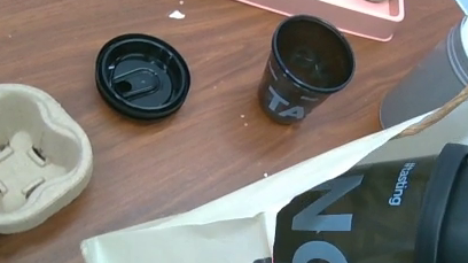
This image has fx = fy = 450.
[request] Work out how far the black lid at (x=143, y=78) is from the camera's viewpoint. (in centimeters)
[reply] Roughly 45.0 centimeters
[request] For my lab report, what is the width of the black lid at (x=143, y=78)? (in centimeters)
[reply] Roughly 8.9 centimeters
